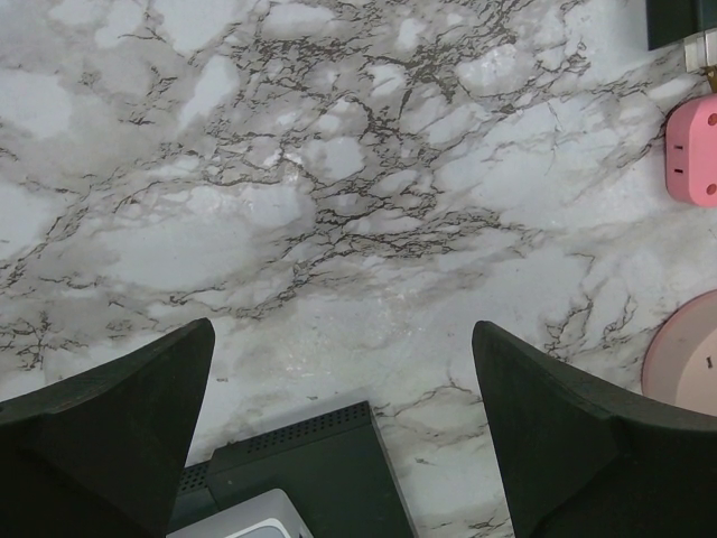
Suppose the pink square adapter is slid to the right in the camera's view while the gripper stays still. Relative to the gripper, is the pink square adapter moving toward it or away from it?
away from it
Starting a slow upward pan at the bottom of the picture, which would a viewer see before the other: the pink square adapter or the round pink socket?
the round pink socket
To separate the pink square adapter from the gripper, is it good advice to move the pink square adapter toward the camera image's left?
no
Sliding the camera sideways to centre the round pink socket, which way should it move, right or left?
right
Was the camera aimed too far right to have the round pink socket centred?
no
